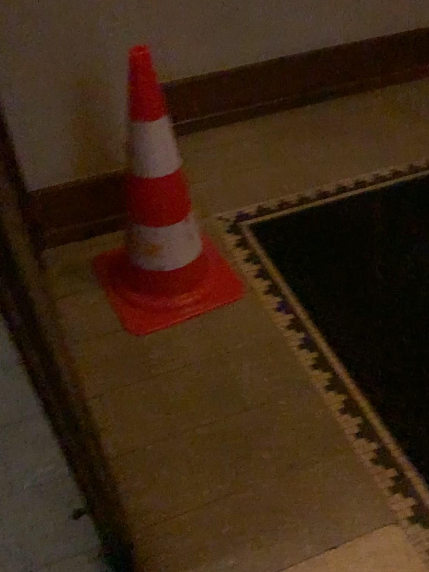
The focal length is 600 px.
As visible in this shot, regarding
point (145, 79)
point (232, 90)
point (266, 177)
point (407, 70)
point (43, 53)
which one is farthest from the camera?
point (407, 70)

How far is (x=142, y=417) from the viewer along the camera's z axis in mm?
1577

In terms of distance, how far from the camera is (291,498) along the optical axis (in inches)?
55.4

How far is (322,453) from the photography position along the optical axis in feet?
4.88

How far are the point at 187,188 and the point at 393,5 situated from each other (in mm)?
1224

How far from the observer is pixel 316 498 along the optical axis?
1405mm

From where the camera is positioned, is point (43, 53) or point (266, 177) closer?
point (43, 53)

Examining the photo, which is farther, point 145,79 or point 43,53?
point 43,53

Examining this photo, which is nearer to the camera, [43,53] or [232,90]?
[43,53]

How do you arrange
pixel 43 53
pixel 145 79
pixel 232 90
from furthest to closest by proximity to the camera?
1. pixel 232 90
2. pixel 43 53
3. pixel 145 79

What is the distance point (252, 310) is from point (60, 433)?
1083mm

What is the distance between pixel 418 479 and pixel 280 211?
3.53 ft

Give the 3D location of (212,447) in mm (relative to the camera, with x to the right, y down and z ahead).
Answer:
(-4, 414, 1507)

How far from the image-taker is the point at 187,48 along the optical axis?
232cm

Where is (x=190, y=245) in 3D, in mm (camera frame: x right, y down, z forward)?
(-72, -121, 1789)

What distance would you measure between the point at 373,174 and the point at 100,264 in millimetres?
1112

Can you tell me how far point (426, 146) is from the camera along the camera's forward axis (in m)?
2.45

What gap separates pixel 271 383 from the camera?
1642 mm

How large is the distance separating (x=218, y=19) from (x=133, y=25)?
1.70ft

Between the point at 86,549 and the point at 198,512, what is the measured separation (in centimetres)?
27

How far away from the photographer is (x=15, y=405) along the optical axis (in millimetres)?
1599

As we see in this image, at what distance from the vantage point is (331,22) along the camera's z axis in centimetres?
249

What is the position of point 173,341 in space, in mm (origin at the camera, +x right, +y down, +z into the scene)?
(-122, 163, 1761)
